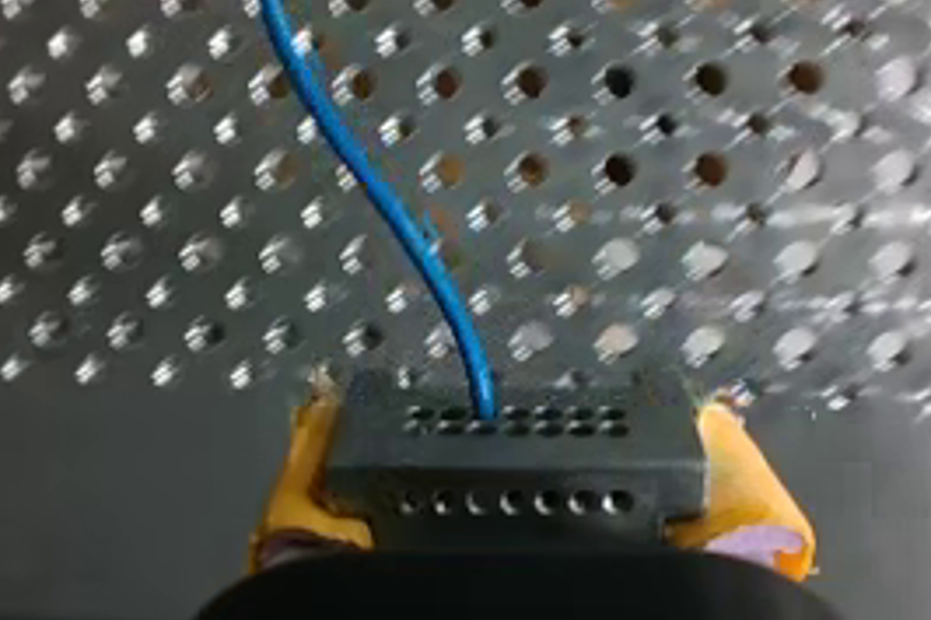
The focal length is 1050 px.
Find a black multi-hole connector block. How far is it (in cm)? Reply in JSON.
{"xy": [572, 474], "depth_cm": 11.1}
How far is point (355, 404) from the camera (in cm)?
12.5
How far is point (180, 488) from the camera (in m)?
0.264
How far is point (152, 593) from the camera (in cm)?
26.9
